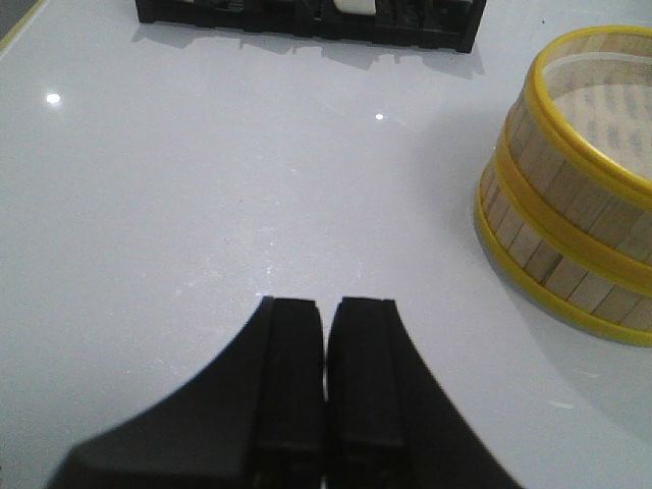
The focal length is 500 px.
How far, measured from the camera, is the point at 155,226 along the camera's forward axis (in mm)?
398

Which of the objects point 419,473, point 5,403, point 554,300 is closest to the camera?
point 419,473

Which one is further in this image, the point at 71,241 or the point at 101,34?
the point at 101,34

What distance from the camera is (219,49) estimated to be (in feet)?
1.906

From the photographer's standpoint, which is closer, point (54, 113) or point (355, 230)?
point (355, 230)

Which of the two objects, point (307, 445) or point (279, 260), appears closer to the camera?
point (307, 445)

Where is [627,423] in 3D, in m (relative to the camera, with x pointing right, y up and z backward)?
(0.193, -0.130, -0.324)

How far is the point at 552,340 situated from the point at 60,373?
0.331 m

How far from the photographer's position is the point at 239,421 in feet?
0.232

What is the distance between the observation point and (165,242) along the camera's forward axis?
15.29 inches

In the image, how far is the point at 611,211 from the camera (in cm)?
30.2

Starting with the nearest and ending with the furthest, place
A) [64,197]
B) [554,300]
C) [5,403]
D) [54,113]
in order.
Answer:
[5,403] < [554,300] < [64,197] < [54,113]

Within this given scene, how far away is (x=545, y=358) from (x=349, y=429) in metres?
0.322

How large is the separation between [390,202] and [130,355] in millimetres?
239

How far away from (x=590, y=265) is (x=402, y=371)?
29.1 centimetres

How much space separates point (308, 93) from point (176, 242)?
236 mm

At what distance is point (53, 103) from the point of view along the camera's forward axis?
0.491 meters

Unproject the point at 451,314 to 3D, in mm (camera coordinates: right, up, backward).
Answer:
(92, -68, -368)

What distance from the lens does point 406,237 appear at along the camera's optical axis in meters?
0.414

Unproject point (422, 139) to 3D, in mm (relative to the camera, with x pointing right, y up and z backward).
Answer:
(96, 83, -502)

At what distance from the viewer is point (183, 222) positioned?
15.90 inches

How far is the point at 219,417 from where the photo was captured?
0.071m

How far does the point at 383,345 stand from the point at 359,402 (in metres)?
0.018
